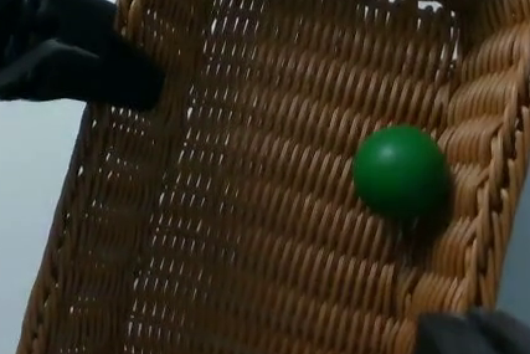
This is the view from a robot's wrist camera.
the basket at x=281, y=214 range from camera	42.4 centimeters
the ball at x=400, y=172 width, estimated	4.6 centimeters
